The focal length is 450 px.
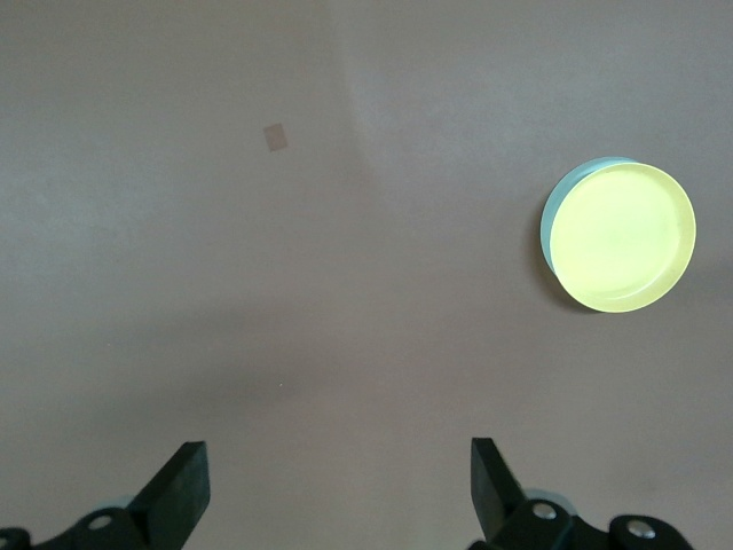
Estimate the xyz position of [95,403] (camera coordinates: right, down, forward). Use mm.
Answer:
(-367, 166, 589)

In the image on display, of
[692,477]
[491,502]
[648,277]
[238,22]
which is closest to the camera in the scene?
[491,502]

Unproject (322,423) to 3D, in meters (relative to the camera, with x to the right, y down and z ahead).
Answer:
(-0.065, 0.196, 0.605)

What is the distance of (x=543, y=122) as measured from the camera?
0.553 meters

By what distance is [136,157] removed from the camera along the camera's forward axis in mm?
540

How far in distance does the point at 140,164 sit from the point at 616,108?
23.52 inches

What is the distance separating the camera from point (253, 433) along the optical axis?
604 mm

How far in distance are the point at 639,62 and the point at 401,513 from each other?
676mm

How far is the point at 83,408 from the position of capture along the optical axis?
58.9cm

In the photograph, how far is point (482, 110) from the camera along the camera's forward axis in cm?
54.8

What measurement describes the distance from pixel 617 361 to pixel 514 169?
302mm

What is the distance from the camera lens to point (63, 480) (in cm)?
60.4

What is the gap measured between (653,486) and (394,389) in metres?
0.411

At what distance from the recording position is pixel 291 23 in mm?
523

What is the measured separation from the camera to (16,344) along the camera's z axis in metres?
0.572

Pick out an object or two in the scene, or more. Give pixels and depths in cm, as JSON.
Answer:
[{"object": "yellow plate", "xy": [624, 237], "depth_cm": 57.4}]

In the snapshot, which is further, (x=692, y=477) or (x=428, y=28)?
(x=692, y=477)

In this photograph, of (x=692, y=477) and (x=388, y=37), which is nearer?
(x=388, y=37)
